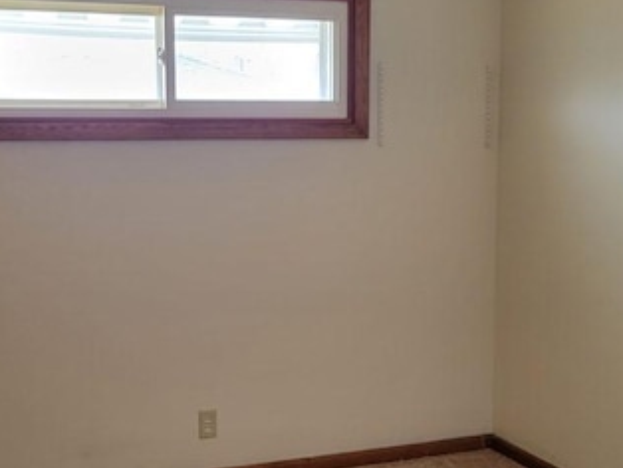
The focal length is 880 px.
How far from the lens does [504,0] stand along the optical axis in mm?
3877

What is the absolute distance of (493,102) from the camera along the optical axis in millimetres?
3924

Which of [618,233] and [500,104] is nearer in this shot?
[618,233]

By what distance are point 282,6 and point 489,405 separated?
2.01m

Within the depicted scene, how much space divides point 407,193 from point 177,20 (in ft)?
3.97

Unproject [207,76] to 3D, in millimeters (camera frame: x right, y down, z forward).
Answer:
(-411, -618, 3449)

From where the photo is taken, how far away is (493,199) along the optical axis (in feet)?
13.1

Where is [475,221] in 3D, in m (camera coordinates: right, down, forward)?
(0.72, -0.06, 3.95)

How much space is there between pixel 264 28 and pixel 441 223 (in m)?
1.13

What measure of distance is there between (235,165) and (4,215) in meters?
0.90

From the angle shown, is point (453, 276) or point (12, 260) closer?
point (12, 260)

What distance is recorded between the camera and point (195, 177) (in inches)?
135

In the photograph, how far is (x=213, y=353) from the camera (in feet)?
11.6

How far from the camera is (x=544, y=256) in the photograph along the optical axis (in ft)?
12.2

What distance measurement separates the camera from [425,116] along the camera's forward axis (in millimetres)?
3806

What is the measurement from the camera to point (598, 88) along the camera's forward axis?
340 centimetres

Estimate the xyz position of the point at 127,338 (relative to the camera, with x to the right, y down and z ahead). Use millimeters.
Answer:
(-714, 404, 3385)

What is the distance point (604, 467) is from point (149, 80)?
7.52 ft

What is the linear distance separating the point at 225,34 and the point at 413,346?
156 cm

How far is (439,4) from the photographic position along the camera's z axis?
3.78m
